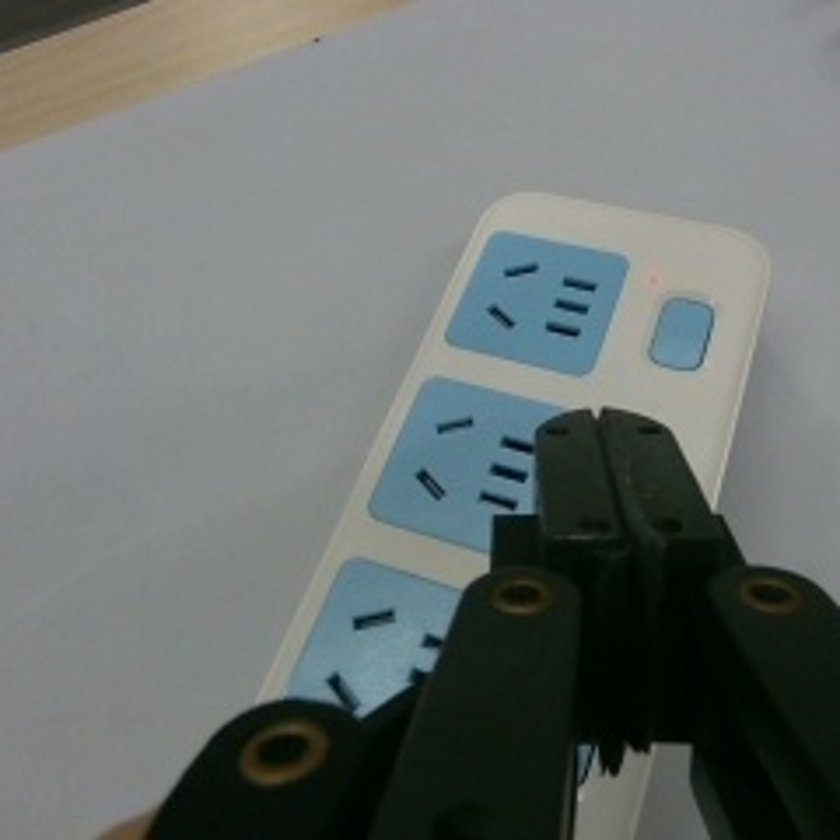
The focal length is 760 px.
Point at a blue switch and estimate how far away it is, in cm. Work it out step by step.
Pixel: (684, 330)
Edges: (654, 327), (708, 340)
Size in pixels = sqrt((708 - 654)**2 + (340 - 327)**2) = 56 px
Actual size ~ 1.2 cm
Depth = focal length * actual size / size in pixels = 760 * 1.2 / 56 = 16.3 cm
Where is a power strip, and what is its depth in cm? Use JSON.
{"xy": [565, 316], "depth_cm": 16.9}
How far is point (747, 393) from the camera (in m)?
0.189
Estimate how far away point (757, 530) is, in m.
0.173
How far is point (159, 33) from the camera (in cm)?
31.7
